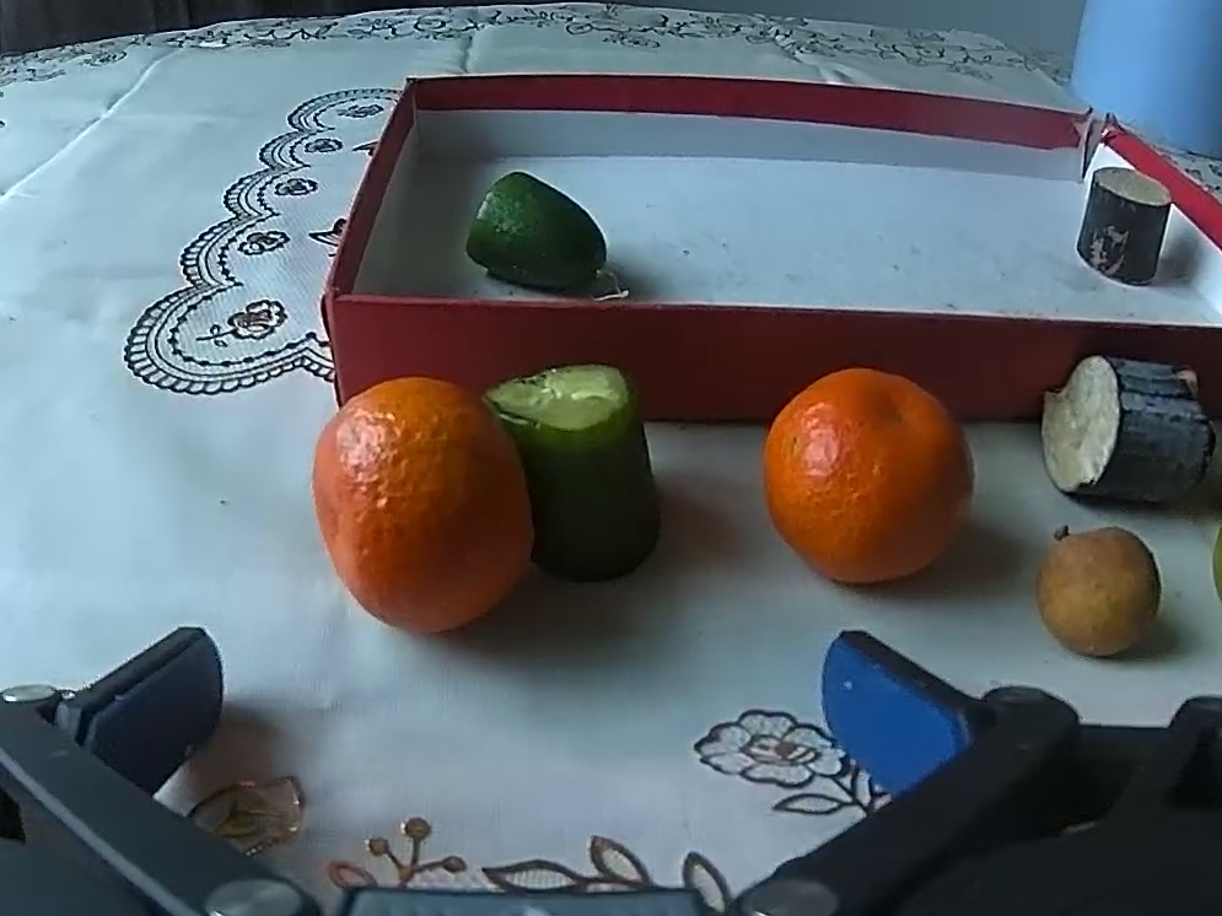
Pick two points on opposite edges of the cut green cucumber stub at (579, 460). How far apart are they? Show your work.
True size ~ 4.3 cm
Opposite edges: (552, 370), (614, 576)
Size in the image = sqrt((614 - 552)**2 + (576 - 370)**2) = 215 px
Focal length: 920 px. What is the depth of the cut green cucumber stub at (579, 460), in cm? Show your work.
Distance from the camera = focal length * true size / size in the image = 920 * 4.3 / 215 = 18.4 cm
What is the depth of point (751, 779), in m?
0.14
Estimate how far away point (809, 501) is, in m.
0.17
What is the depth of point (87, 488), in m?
0.20
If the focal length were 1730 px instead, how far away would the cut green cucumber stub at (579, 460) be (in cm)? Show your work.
Distance from the camera = focal length * true size / size in the image = 1730 * 4.3 / 215 = 34.6 cm
